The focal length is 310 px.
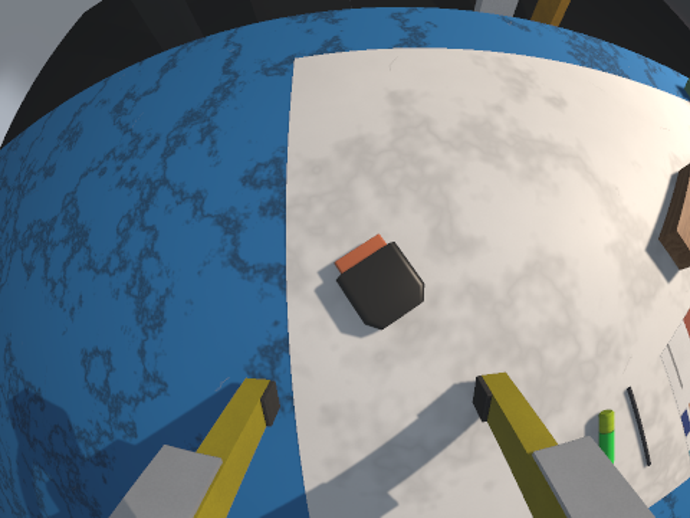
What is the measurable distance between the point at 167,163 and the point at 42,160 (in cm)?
20.9

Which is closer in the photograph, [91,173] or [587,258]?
[587,258]

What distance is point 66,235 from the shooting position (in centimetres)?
16.6

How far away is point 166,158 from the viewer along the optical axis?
168mm

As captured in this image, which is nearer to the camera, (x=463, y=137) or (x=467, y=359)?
(x=467, y=359)

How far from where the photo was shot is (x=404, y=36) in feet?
0.574

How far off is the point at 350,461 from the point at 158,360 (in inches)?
4.23

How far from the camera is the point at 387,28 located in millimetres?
179

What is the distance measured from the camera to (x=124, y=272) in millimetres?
151

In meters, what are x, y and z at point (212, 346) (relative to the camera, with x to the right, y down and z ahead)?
(-0.064, 0.041, 0.135)

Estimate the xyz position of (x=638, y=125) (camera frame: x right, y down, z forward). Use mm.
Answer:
(220, -103, 141)

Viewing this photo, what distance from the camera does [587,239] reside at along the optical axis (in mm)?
128

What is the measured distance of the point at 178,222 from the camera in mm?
154

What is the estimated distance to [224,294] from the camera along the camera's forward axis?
141mm

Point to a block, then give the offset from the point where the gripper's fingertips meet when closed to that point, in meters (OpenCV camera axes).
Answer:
(687, 217), offset (0.200, -0.083, -0.015)

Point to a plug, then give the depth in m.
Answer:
[380, 282], 0.125 m

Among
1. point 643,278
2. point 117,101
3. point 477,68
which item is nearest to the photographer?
point 643,278

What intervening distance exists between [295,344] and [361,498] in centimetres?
7.9

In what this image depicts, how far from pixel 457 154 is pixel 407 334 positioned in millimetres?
94
